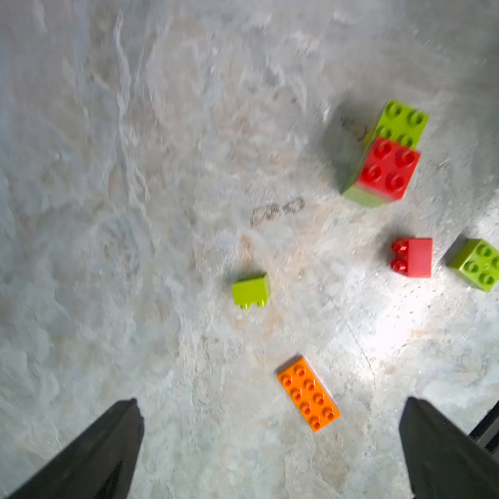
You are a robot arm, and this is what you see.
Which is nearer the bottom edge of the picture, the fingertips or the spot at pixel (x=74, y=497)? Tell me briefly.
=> The spot at pixel (x=74, y=497) is nearer the bottom of the picture than the fingertips.
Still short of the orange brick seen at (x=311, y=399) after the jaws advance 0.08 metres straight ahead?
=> yes
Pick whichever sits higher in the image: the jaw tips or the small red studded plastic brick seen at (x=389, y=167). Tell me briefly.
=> The small red studded plastic brick seen at (x=389, y=167) is higher in the image.
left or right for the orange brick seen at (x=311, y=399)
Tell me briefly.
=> Right, I think.
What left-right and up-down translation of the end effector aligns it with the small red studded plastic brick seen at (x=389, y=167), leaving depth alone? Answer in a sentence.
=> That's 0.081 metres to the right and 0.051 metres up.
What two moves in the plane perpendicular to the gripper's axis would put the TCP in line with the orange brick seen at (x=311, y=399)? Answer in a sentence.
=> The in-plane displacement from the gripper axis to the orange brick seen at (x=311, y=399) amounts to 0.042 metres to the right and 0.157 metres down.
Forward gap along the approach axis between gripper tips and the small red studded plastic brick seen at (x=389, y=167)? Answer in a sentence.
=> That'd be 0.131 metres.
